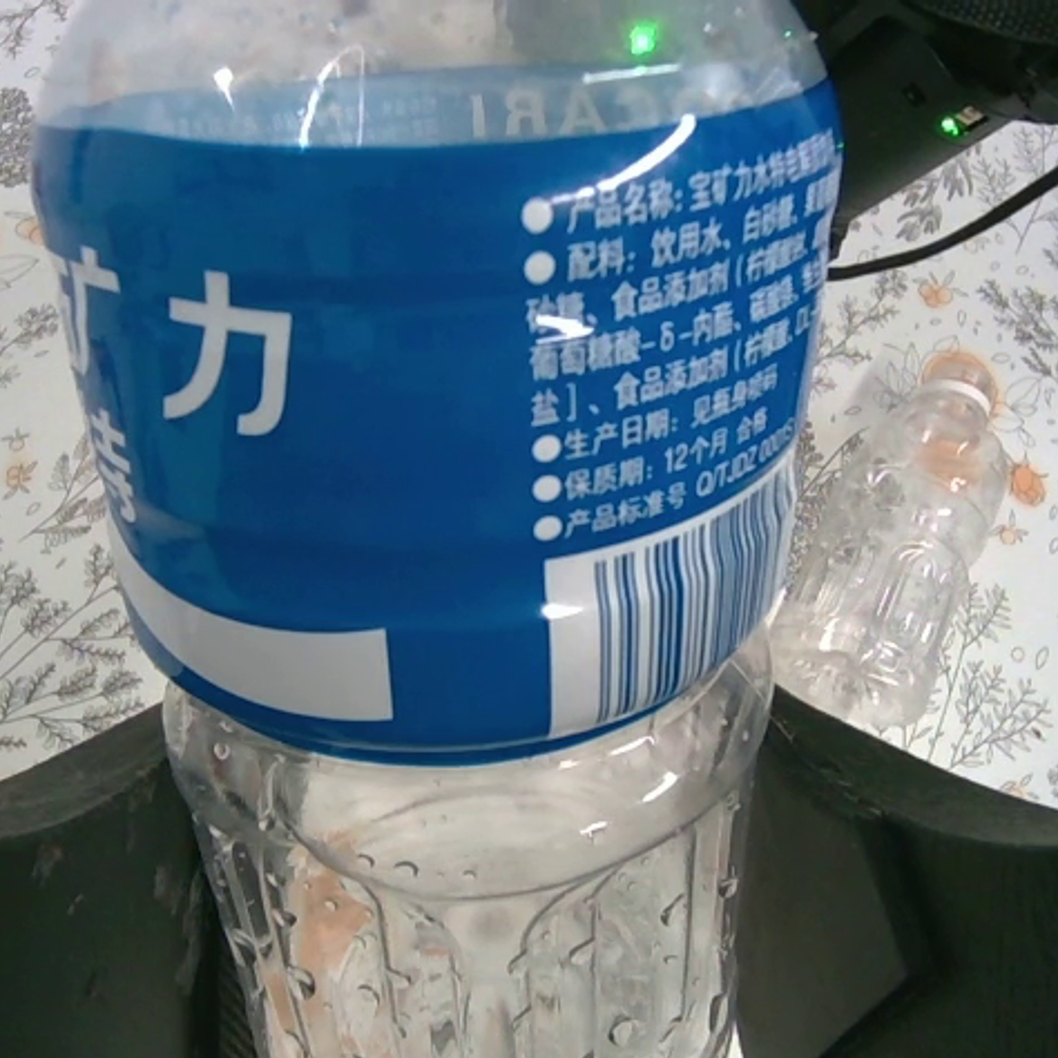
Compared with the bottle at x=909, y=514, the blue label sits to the left in the photo.
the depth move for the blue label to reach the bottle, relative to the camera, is farther
